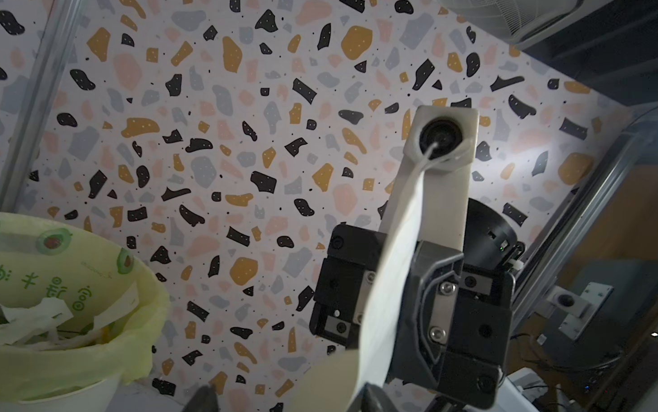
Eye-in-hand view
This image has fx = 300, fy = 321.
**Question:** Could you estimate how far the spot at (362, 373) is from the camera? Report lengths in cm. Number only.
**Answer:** 9

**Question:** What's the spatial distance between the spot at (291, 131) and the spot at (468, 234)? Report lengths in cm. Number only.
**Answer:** 44

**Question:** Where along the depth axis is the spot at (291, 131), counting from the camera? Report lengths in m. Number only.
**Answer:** 0.62

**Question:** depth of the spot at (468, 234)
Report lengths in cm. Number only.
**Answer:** 25

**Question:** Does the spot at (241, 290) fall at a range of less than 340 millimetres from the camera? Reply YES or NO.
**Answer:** NO.

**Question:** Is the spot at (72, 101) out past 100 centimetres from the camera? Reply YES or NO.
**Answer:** NO.

